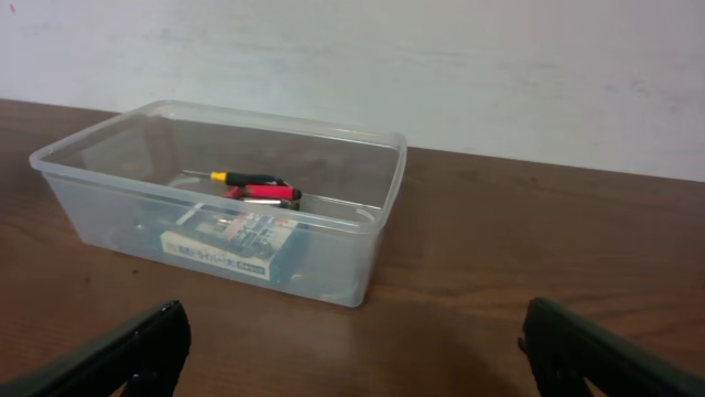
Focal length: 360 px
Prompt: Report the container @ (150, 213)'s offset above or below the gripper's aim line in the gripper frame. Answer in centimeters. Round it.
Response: The gripper's vertical error to the container @ (150, 213), expressed in its own frame, is 7 centimeters down.

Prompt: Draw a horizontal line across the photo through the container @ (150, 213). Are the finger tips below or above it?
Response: The finger tips appear below the container @ (150, 213) in the photo.

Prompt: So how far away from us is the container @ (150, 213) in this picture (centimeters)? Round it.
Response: The camera sees the container @ (150, 213) at a depth of 30 centimeters.

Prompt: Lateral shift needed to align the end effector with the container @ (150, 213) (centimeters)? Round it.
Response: The left/right displacement of the container @ (150, 213) relative to the tool tip is 17 centimeters left.

